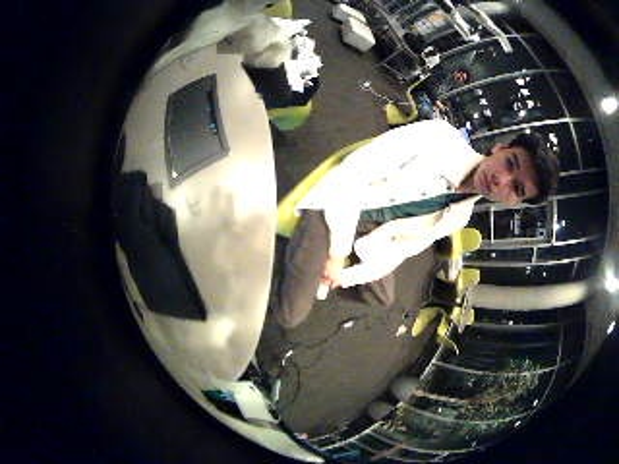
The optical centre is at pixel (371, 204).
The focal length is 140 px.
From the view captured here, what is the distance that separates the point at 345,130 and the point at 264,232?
1.34 meters

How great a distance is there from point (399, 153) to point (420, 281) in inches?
88.20

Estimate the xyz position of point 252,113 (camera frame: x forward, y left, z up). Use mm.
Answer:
(208, 243, 186)

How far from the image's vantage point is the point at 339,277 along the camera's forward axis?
1.771 ft

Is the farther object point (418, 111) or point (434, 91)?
point (418, 111)

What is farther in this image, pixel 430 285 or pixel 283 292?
pixel 430 285

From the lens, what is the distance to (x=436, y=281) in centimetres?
253.1

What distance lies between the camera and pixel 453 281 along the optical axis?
2.29m

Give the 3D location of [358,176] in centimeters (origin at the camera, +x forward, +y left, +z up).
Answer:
(43.1, 3.8, 8.3)

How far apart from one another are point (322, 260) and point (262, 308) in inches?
10.48

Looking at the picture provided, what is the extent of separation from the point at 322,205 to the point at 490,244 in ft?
11.60

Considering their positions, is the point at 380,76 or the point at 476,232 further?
the point at 476,232

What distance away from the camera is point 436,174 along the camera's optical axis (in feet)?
1.30

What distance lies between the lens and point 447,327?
1.80 meters

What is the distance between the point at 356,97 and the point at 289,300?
1.93 m

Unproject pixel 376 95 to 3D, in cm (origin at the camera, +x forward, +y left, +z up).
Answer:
(175.5, -6.5, 154.1)

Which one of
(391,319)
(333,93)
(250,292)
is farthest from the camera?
(391,319)

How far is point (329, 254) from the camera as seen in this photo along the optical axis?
47.8 centimetres

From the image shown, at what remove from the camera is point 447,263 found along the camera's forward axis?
9.580ft

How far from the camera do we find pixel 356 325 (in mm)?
1149

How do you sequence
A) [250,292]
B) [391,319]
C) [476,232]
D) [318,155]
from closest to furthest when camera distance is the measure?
[250,292]
[318,155]
[391,319]
[476,232]

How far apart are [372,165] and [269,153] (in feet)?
0.88

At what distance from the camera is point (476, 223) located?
3799mm
